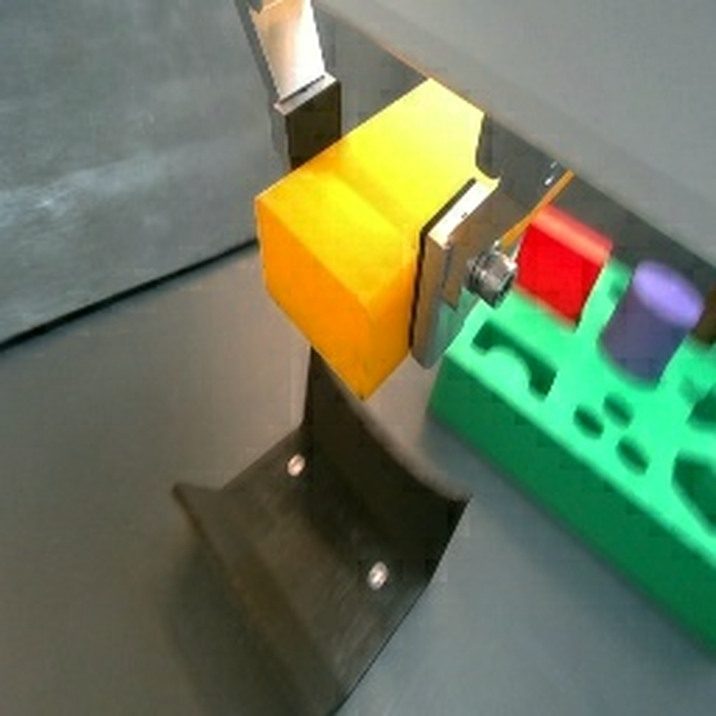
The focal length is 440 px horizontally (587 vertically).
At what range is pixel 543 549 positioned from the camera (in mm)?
303

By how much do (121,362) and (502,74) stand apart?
1.077ft

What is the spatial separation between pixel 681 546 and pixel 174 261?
41.1 cm

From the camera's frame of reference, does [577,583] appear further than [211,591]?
Yes

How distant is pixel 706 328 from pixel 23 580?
52.3cm

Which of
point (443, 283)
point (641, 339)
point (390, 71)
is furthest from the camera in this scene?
point (390, 71)

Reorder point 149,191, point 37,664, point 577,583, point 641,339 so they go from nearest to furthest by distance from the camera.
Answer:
point 37,664
point 577,583
point 641,339
point 149,191

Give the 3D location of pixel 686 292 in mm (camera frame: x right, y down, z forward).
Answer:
(260, -38, 334)

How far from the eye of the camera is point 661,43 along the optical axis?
5.5 cm

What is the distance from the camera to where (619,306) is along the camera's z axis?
34.6cm

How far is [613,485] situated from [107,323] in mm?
383

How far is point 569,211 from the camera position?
55.0 cm

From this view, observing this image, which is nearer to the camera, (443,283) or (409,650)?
(443,283)

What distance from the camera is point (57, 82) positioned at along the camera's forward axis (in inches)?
13.66

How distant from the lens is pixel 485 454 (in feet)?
1.111

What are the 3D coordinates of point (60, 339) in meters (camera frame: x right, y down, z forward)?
(-0.222, -0.010, 0.331)

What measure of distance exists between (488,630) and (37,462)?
0.957 ft

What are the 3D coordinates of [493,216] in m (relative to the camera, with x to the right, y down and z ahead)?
(0.034, -0.025, 0.104)

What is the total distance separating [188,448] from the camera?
0.298 metres

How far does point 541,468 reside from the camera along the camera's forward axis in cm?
31.2

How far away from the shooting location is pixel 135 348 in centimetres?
34.0

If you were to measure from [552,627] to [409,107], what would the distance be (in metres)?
0.252

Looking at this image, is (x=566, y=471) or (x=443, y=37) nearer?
(x=443, y=37)
